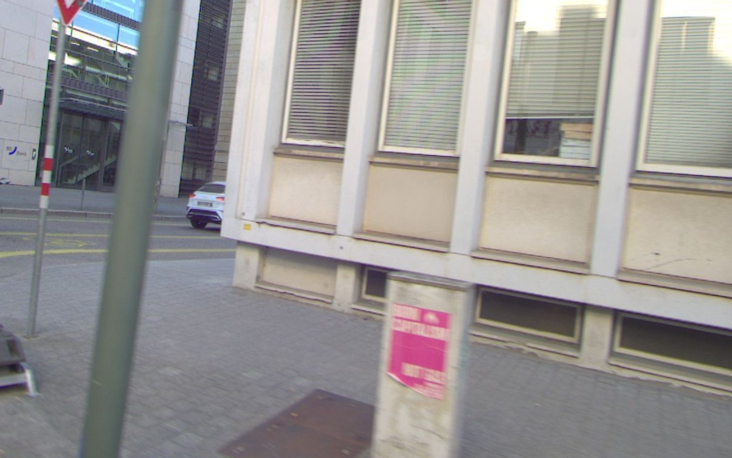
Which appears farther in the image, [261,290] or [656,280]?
[261,290]

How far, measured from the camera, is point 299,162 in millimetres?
7266

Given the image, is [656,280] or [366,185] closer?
[656,280]

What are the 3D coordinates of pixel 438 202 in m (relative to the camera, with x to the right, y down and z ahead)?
(0.76, -0.28, 6.65)

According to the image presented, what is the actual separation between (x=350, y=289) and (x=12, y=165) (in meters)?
20.9

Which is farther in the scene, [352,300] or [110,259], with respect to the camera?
[110,259]

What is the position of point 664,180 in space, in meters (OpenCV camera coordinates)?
(2.69, -0.44, 5.87)

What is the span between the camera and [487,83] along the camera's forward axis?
618 cm

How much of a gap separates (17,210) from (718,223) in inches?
628

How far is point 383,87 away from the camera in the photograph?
271 inches

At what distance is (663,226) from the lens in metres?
5.86

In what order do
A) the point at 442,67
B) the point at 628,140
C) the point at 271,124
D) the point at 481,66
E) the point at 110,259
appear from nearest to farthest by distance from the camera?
the point at 628,140, the point at 481,66, the point at 442,67, the point at 271,124, the point at 110,259

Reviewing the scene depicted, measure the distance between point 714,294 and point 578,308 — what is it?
1120 mm

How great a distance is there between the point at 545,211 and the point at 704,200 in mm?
1314

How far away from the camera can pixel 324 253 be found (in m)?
6.88

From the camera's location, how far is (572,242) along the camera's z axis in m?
6.16

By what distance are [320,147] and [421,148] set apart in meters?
1.27

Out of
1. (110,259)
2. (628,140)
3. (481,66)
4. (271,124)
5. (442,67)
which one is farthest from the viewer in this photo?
(110,259)

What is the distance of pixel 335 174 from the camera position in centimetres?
708

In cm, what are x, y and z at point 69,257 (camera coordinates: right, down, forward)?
(-473, 46, 911)

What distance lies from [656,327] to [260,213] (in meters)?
4.29

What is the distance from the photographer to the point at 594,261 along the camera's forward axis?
19.9ft

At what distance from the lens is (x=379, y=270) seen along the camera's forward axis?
6.97 metres
